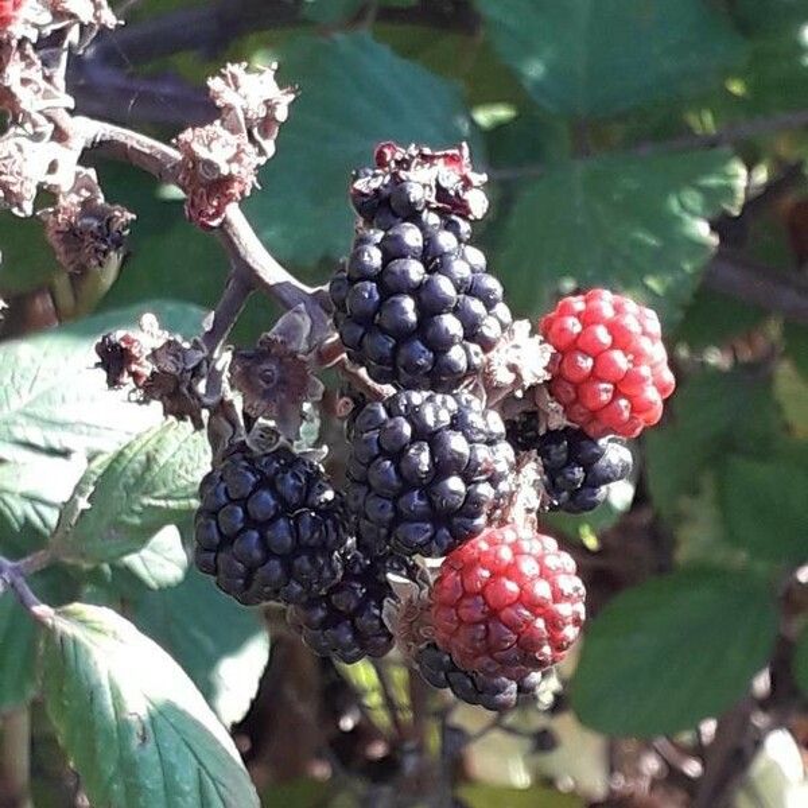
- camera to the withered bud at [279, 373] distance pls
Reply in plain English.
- 21.1 centimetres from the camera.
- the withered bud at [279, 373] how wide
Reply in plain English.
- Something like 0.9 centimetres.
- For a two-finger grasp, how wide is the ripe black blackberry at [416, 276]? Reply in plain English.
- That'd be about 1.5 centimetres.
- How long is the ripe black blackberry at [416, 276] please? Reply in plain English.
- It's 2.2 centimetres long.
